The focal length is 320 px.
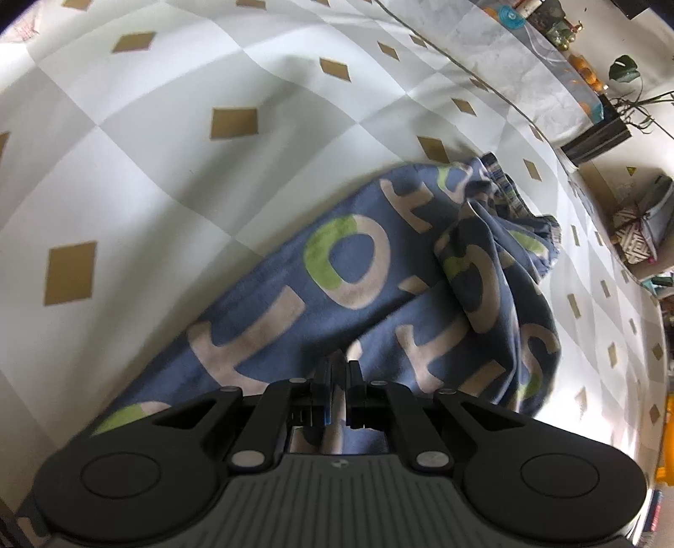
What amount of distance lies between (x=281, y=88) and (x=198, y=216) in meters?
0.18

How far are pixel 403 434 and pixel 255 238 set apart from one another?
17.1 centimetres

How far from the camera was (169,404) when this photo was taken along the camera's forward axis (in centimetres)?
14.9

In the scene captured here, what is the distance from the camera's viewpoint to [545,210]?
17.78 inches

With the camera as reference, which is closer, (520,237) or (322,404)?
(322,404)

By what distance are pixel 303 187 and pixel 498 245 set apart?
0.18m

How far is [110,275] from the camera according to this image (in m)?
0.17

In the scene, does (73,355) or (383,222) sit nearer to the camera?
(73,355)

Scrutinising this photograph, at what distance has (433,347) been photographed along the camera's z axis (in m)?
0.23

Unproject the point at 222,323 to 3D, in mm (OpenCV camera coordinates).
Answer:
(-69, 18, 175)

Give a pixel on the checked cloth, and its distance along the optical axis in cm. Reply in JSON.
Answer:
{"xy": [177, 177], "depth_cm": 21.0}

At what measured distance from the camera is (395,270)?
9.25 inches

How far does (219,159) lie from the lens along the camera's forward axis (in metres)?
0.23

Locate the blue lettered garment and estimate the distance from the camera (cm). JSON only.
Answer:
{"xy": [379, 269], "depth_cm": 22.9}

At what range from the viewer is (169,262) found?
18.6 cm

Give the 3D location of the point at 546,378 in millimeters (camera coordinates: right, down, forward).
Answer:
(195, 81, 241)

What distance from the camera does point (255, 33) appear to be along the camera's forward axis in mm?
280

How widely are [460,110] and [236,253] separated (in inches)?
18.32

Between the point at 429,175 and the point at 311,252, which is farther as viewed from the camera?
the point at 429,175
